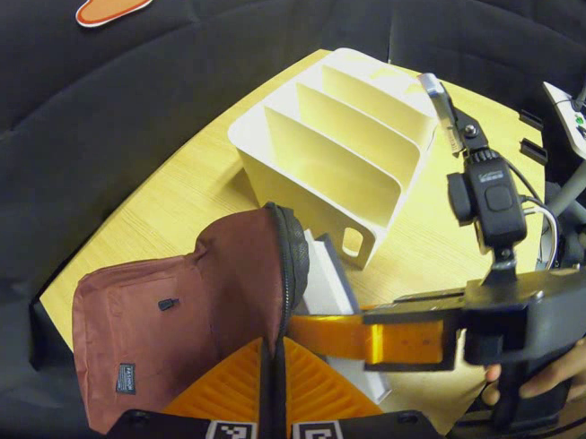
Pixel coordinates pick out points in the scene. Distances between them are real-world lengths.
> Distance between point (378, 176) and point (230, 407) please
35.0 cm
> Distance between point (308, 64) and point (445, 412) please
100.5 cm
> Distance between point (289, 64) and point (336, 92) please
38.4 cm
